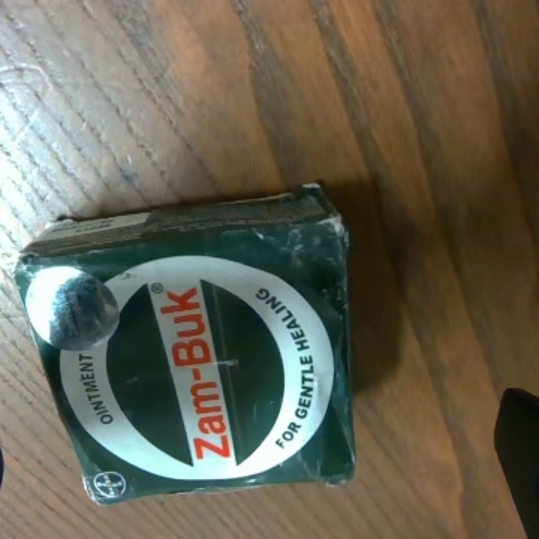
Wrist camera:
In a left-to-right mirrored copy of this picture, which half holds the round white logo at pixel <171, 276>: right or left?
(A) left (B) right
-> (B)
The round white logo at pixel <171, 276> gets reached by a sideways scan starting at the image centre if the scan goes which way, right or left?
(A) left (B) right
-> (A)
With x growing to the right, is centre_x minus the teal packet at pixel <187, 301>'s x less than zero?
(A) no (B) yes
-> (A)
